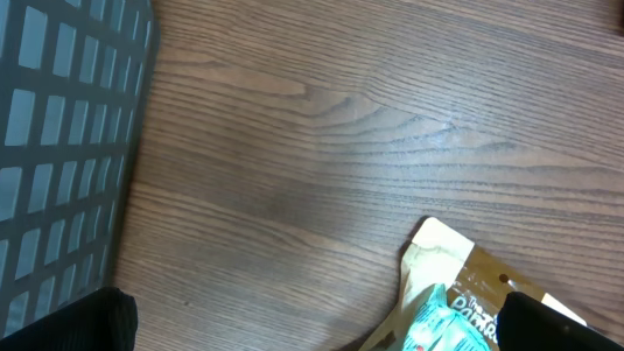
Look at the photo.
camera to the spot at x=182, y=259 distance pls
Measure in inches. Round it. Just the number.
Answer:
14
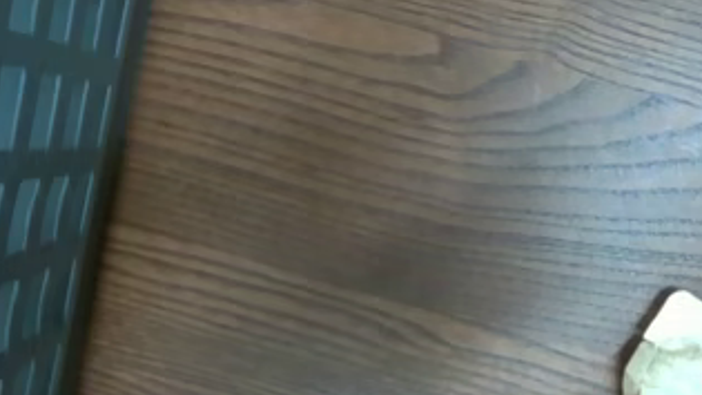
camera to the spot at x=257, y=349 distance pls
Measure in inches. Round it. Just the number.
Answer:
14
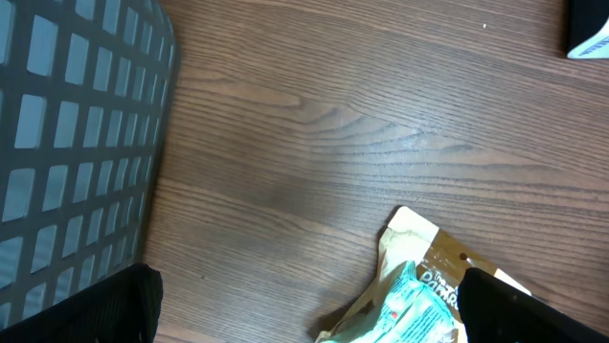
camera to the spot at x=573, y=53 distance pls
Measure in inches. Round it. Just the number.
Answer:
12
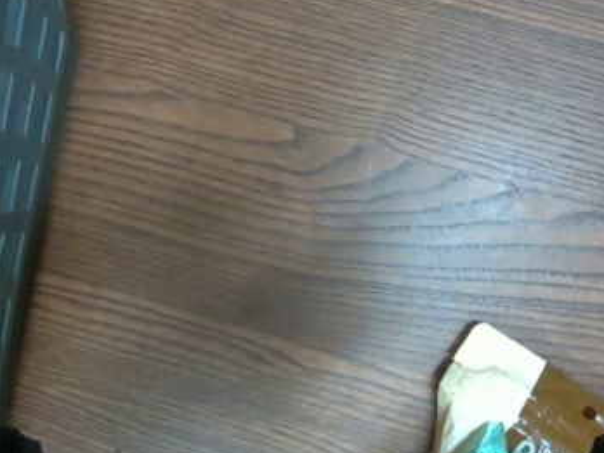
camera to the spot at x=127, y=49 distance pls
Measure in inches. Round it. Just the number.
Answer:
13
